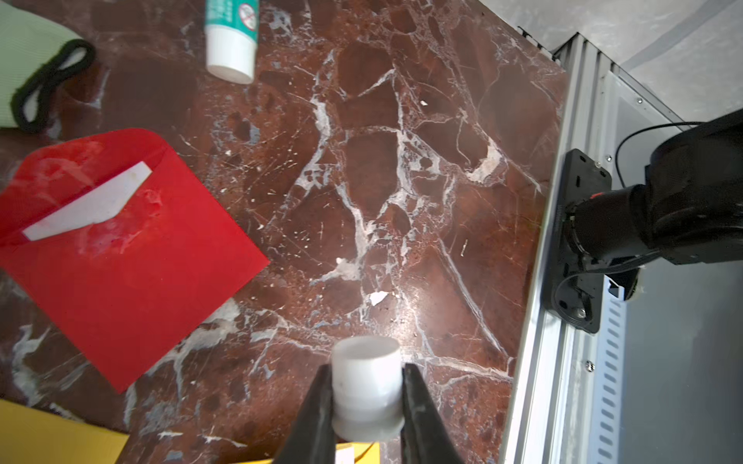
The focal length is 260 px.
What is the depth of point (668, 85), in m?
0.427
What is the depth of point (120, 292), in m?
0.165
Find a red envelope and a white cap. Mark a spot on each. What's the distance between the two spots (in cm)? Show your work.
Red envelope: pixel (127, 279), depth: about 16.7 cm
White cap: pixel (375, 405), depth: about 6.8 cm
Gap in the image plane: about 15.8 cm
Depth gap = 16.7 - 6.8 = 9.9 cm
Total distance = sqrt(gap in the image plane^2 + depth gap^2) = sqrt(15.8^2 + 9.9^2) = 18.6 cm
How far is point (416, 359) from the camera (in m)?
0.217
